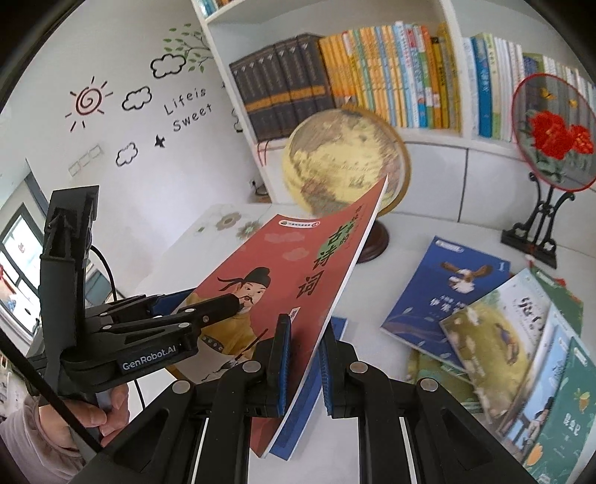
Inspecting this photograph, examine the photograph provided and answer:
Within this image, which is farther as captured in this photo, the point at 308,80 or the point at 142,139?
the point at 142,139

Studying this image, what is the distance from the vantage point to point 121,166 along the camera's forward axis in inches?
39.73

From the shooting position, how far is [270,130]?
1.595 feet

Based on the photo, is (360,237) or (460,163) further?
(460,163)

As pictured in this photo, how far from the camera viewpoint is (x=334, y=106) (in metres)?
0.40

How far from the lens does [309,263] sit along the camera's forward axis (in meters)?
0.18

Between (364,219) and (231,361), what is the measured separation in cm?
14.0

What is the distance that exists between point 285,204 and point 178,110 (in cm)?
139.6

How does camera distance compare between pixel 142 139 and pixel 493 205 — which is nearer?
pixel 493 205

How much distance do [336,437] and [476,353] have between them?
20.9 cm

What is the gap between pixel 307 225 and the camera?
0.24 meters

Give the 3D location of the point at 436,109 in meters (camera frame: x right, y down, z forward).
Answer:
(0.262, -0.300, 0.311)

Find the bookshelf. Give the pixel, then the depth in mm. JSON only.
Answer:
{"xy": [373, 85], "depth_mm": 332}

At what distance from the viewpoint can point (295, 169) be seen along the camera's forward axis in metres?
0.30

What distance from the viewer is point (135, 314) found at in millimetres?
158

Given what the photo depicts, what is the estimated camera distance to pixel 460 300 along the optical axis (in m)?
0.28

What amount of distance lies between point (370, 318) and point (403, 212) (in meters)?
0.28

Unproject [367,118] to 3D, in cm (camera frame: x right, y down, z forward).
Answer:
(9.3, -20.5, 26.6)
